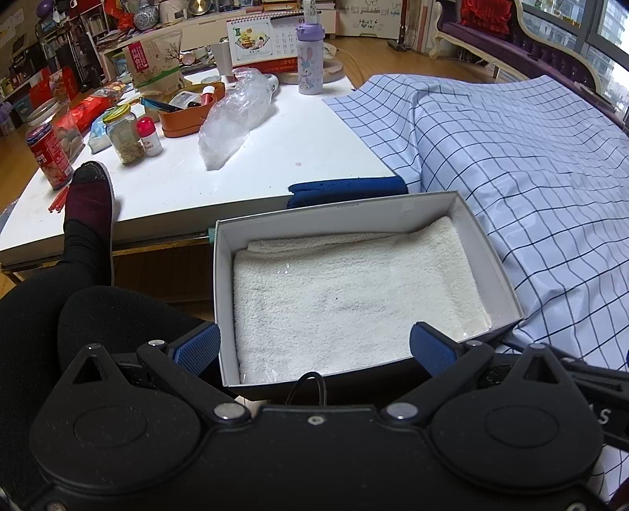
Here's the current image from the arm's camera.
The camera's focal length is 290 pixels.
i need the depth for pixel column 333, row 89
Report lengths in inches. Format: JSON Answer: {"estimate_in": 26.7}
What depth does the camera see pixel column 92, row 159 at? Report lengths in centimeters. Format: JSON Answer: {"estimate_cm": 53.5}
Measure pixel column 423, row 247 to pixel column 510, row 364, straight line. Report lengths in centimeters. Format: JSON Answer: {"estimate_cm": 35.0}
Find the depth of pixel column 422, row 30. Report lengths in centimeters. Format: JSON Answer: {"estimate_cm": 175.2}
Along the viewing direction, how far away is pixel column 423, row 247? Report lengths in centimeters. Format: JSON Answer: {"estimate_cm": 40.9}
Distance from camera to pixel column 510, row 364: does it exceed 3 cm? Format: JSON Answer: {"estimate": true}
